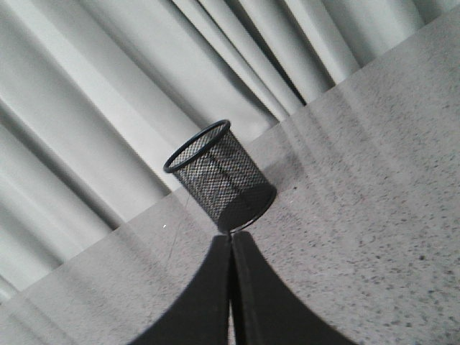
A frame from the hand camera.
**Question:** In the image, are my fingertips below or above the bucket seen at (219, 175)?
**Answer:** In the image, the fingertips are below the bucket seen at (219, 175).

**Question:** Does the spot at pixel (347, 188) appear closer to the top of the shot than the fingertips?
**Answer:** Yes.

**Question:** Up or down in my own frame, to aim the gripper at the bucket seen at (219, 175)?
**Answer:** It's down in the gripper's frame.

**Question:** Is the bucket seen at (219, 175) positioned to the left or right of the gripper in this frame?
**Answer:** The answer is left.

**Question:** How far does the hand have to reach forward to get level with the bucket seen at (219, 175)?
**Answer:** Close to 9.0 inches.

